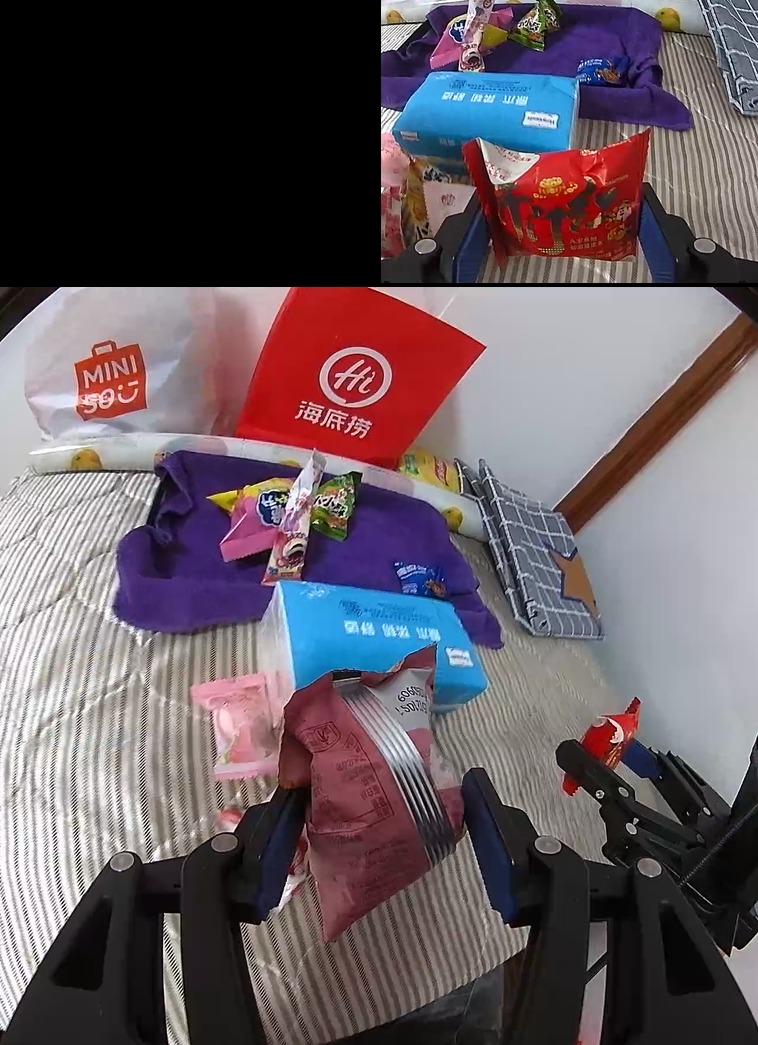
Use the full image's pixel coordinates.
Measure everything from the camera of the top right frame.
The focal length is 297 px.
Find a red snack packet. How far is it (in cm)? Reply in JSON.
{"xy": [569, 203], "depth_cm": 8.8}
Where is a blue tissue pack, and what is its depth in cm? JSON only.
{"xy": [492, 106], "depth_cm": 23.5}
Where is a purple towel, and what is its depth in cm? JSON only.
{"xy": [609, 33], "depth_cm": 42.4}
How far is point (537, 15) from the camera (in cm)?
39.1
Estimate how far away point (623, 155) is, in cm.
9.1
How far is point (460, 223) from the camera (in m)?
0.086
